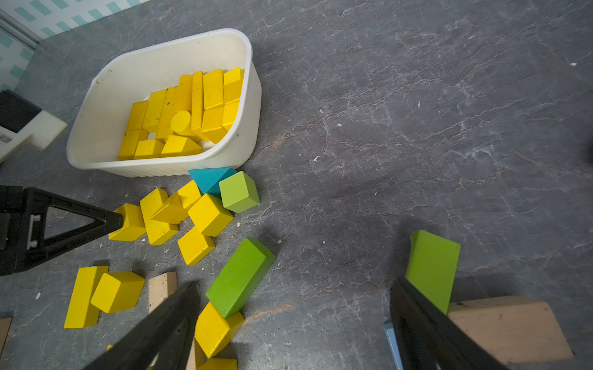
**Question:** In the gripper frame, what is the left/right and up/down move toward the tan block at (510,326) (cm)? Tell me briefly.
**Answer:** 14.1 centimetres to the right and 5.2 centimetres down, roughly.

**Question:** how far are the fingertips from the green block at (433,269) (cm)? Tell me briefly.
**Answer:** Approximately 12.1 centimetres.

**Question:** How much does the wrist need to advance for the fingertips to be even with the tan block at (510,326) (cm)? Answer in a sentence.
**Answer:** It's 1.9 centimetres.

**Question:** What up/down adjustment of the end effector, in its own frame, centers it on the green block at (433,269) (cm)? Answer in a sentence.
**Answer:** The up/down offset of the green block at (433,269) from the tool axis, in the tool frame, is 3.7 centimetres down.

